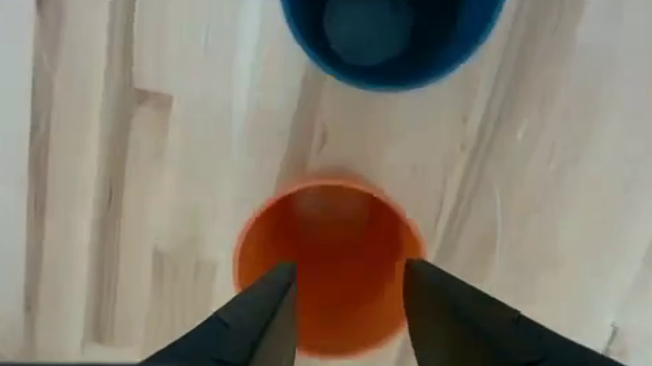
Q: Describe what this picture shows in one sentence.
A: Two dark gripper fingers reach in over an orange cup on a pale wooden surface, with a blue cup partly visible at the top.
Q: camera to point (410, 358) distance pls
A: 30.4 cm
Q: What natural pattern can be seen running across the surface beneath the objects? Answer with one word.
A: Woodgrain
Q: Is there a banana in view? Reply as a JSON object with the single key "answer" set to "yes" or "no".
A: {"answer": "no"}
